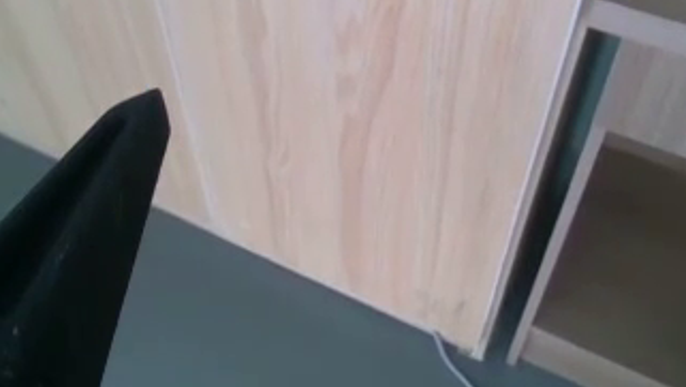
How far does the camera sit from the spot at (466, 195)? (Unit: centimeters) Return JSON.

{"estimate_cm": 77.3}

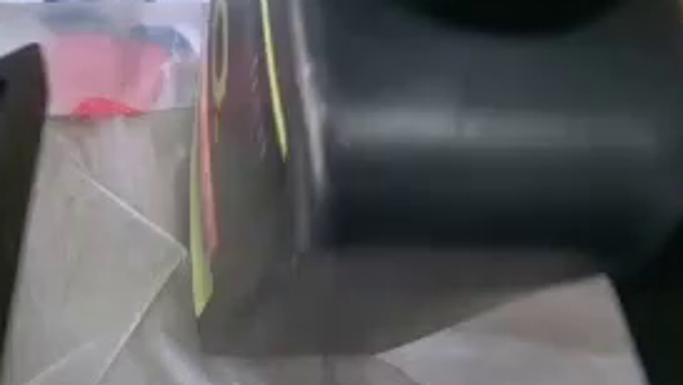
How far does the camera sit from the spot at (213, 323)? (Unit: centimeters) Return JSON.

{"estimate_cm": 12.5}

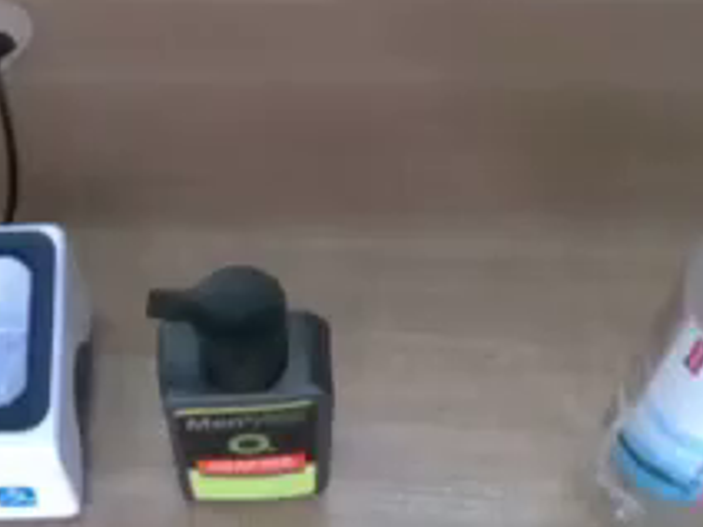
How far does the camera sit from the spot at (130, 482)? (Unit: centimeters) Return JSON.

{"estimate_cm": 45.7}

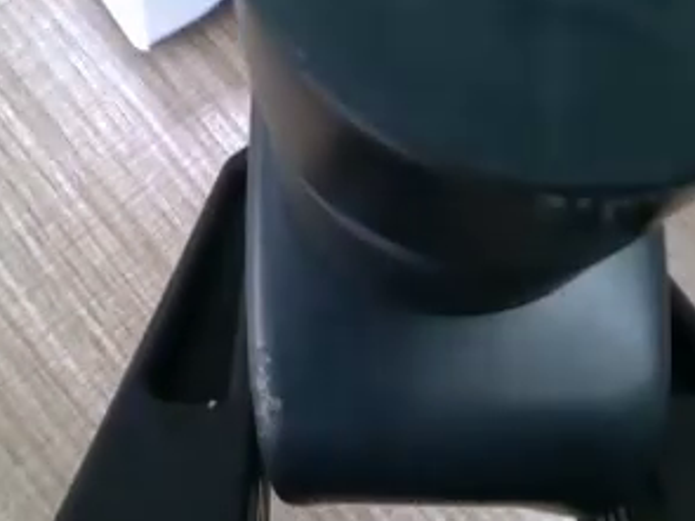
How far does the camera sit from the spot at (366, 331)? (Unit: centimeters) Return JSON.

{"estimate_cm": 7.1}

